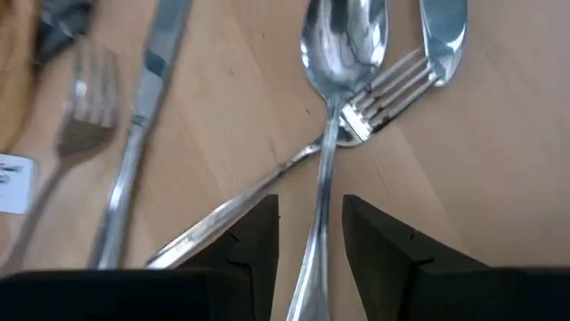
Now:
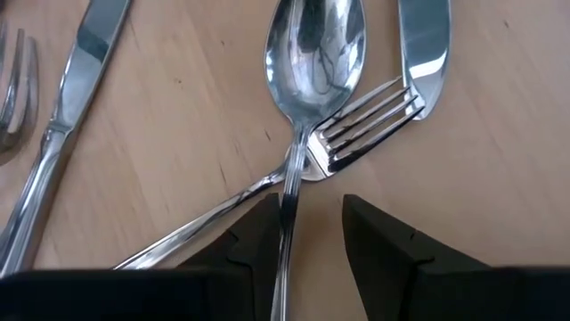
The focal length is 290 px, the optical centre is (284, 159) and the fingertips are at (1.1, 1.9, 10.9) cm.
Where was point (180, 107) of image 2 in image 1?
[233, 96]
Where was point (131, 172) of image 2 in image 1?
[198, 152]
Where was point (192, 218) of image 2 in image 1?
[246, 188]
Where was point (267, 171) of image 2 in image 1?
[308, 142]
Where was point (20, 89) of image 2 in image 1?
[108, 95]
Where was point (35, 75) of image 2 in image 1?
[118, 81]
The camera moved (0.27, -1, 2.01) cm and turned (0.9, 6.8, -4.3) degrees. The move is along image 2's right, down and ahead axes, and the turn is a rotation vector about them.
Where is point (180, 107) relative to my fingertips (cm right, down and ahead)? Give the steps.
In image 1: (233, 96)
Lens distortion: small
With the camera's turn undone = (233, 96) rotated by (-0.9, -6.8, 4.3) degrees = (202, 94)
Disparity in x = 202 - 180 = 22 px
Pixels from centre = 202 - 284 = -82 px
Depth = (focal length × move right - pixels from centre × move ahead) / disparity = (290 × 0.27 - (-82) × 2.01) / 22 = (78.3 - (-164.82)) / 22 = 243.12 / 22 = 11.1 cm
Right of the camera = (x - centre x) × depth / focal length = (180 - 284) × 11.1 / 290 = -4.0 cm
Down from the camera = (y - centre y) × depth / focal length = (107 - 159) × 11.1 / 290 = -2.0 cm
Offset = (right, down, depth) - fingertips = (-4.0, -2.0, 11.1) - (1.1, 1.9, 10.9) = (-5.1, -3.9, 0.2) cm
Between the fingers? no
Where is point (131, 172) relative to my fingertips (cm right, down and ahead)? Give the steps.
In image 1: (198, 152)
Lens distortion: small
With the camera's turn undone = (198, 152) rotated by (-0.9, -6.8, 4.3) degrees = (160, 148)
Disparity in x = 160 - 131 = 29 px
Pixels from centre = 160 - 284 = -124 px
Depth = (focal length × move right - pixels from centre × move ahead) / disparity = (290 × 0.27 - (-124) × 2.01) / 29 = (78.3 - (-249.24)) / 29 = 327.54 / 29 = 11.3 cm
Right of the camera = (x - centre x) × depth / focal length = (131 - 284) × 11.3 / 290 = -6.0 cm
Down from the camera = (y - centre y) × depth / focal length = (172 - 159) × 11.3 / 290 = 0.5 cm
Offset = (right, down, depth) - fingertips = (-6.0, 0.5, 11.3) - (1.1, 1.9, 10.9) = (-7.1, -1.4, 0.4) cm
Between the fingers? no
